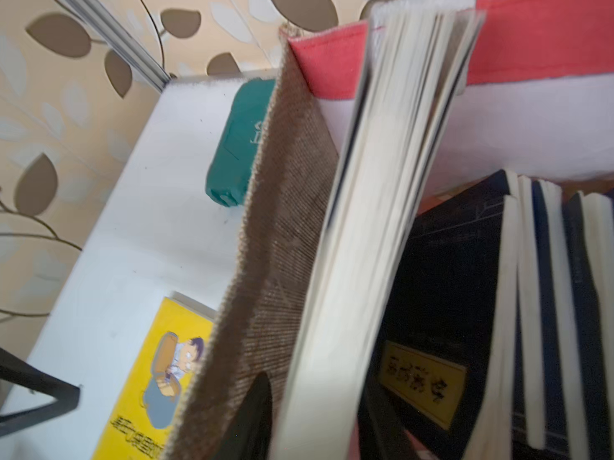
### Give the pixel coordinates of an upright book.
(390,156)

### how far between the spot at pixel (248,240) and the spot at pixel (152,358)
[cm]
37.5

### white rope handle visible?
no

